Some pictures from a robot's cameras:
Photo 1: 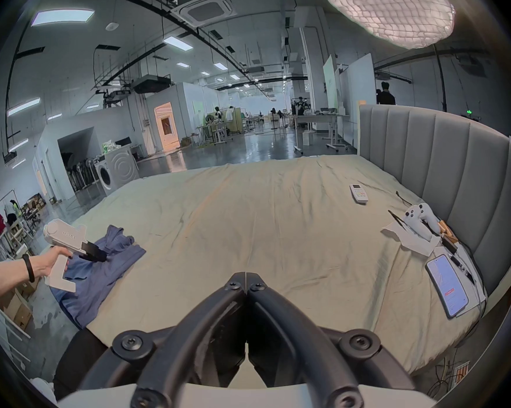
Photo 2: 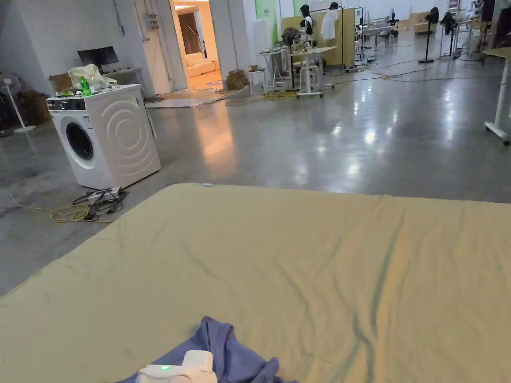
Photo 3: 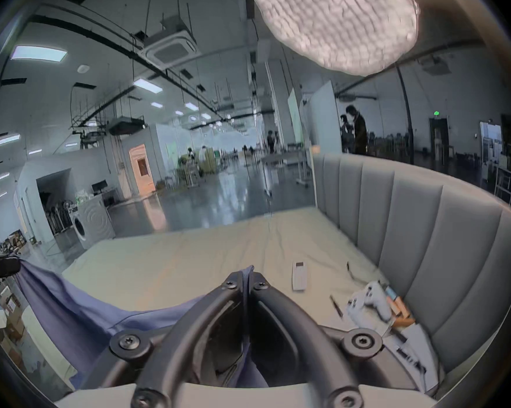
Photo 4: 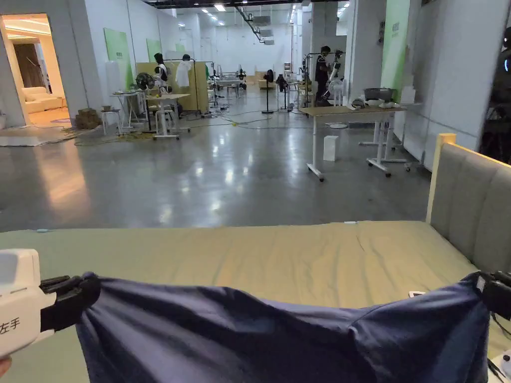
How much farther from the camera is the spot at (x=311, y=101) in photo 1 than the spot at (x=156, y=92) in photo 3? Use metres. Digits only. 1.22
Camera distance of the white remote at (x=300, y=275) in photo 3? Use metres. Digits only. 0.54
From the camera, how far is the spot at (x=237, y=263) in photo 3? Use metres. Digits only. 0.67
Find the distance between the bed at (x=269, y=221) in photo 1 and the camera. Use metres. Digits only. 0.50
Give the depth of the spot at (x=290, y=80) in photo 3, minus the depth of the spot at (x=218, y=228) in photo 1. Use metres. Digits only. 4.25
